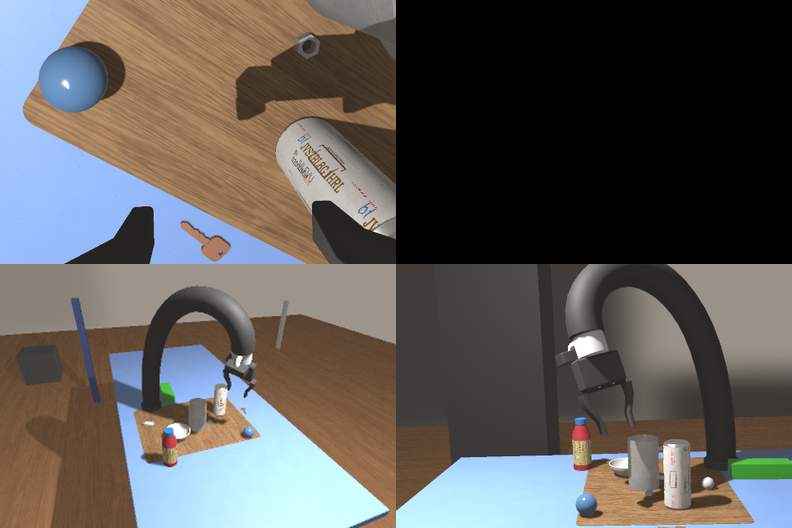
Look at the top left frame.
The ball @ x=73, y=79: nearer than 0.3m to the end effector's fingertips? Yes
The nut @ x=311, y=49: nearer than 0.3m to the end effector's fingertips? Yes
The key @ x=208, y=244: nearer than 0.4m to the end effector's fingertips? Yes
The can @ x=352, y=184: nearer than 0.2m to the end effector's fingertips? Yes
